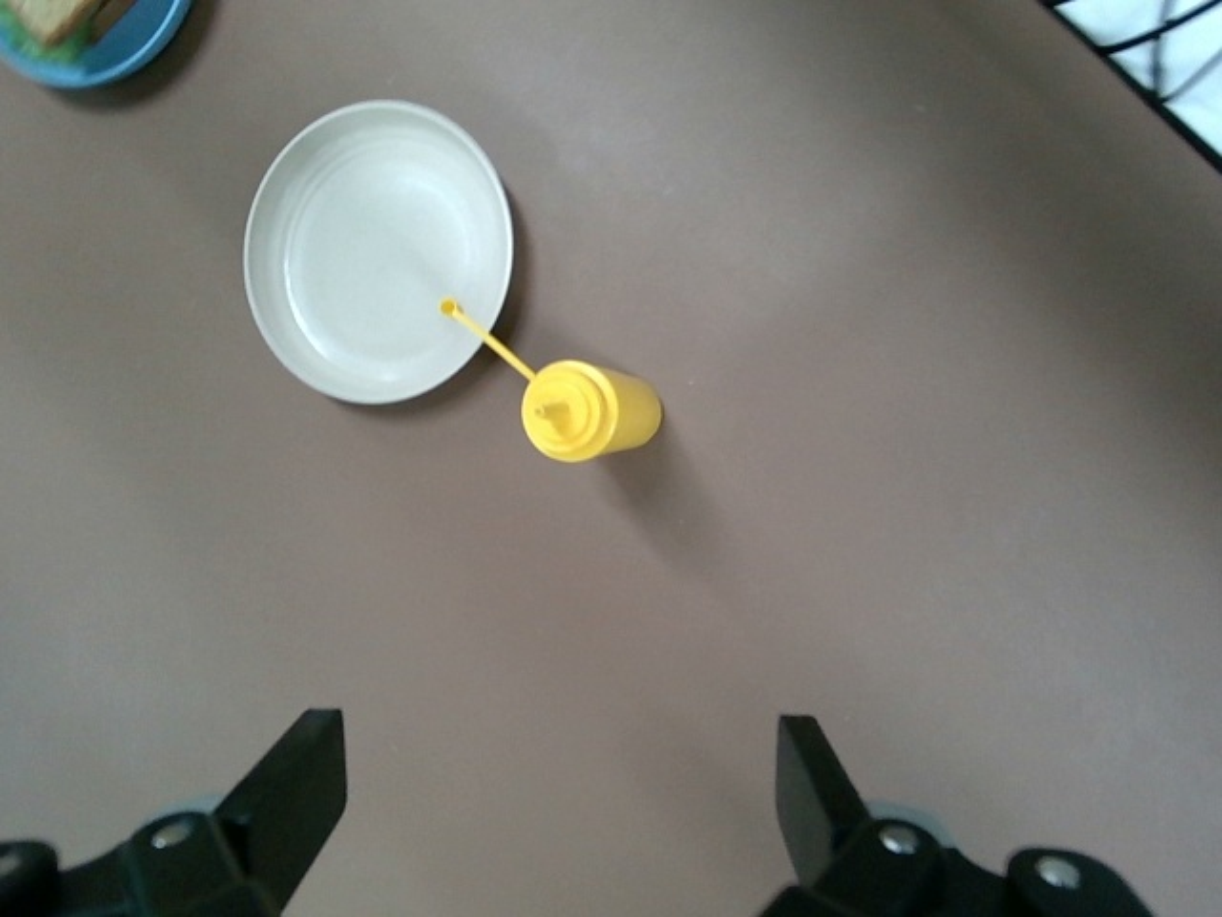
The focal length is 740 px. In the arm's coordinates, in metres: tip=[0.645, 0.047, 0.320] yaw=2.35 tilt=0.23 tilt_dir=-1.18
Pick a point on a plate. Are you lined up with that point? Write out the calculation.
Plate: pixel (379, 211)
Spot straight below the gripper: (699, 538)
Offset right in the image ≈ -0.218 m
Offset up in the image ≈ 0.225 m
Image right, in the arm's axes = (cos(yaw), sin(yaw)) = (cos(2.35), sin(2.35)) = (-0.703, 0.711)
Image up, in the arm's axes = (-sin(yaw), cos(yaw)) = (-0.711, -0.703)
Move = offset right × image right + offset up × image up = -0.218 × (-0.703, 0.711) + 0.225 × (-0.711, -0.703) = (-0.007, -0.313) m
New position = tip + move = (0.645, 0.047) + (-0.007, -0.313) = (0.638, -0.266) m
Distance to move = √((-0.007)² + (-0.313)²) = 0.313 m
Lined up (within 0.02 m)? 0.313 ≥ 0.02, so no
